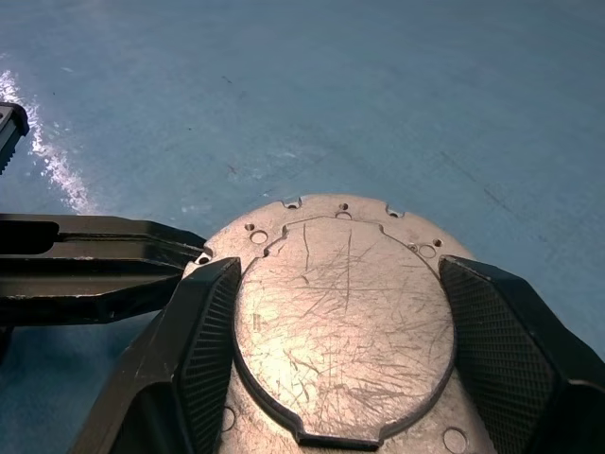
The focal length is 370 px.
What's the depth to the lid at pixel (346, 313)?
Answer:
It's roughly 93 millimeters from the lens.
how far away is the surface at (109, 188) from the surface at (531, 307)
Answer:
Looks like 203 millimeters.
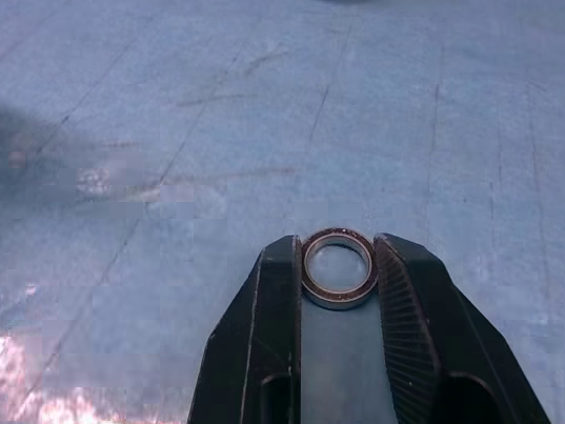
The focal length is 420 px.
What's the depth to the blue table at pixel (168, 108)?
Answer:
It's roughly 134 millimeters from the lens.
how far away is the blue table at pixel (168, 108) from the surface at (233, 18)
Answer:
Looks like 59 millimeters.
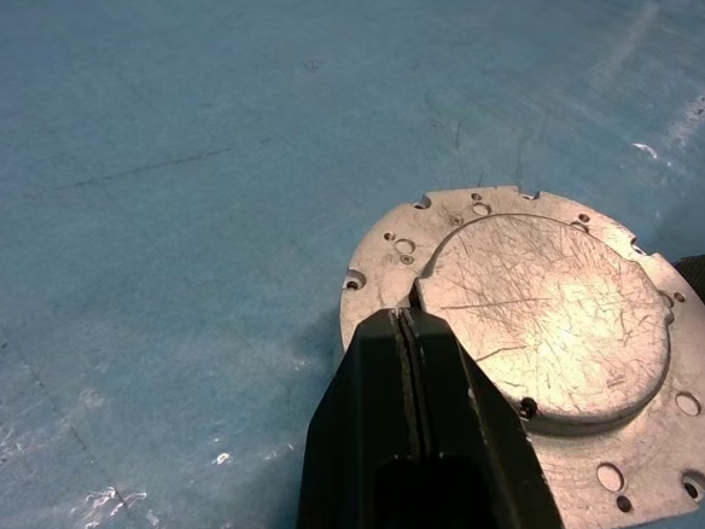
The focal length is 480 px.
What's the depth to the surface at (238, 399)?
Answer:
It's roughly 125 millimeters from the lens.
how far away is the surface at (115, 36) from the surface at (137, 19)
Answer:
Looks like 18 millimeters.
